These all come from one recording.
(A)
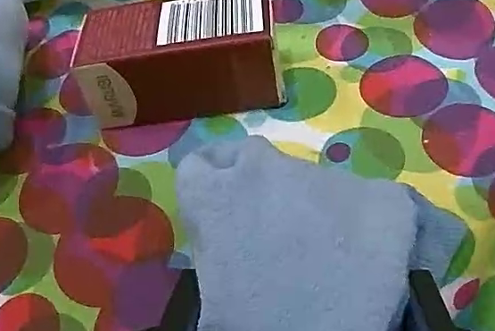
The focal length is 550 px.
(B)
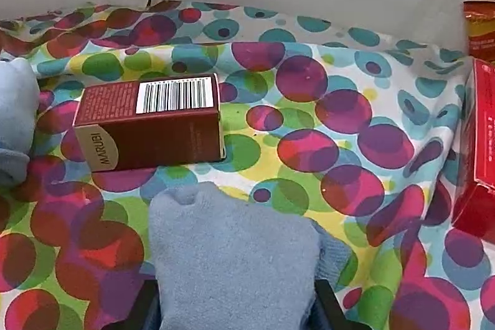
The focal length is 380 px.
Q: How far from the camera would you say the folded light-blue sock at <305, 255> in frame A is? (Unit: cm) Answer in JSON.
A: {"value_cm": 9.6}
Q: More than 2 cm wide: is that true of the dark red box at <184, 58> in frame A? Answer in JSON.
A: {"value": true}
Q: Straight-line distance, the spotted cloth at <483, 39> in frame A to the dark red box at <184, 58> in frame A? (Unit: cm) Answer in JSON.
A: {"value_cm": 10.4}
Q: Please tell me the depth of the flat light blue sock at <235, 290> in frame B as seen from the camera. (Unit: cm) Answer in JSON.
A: {"value_cm": 9.5}
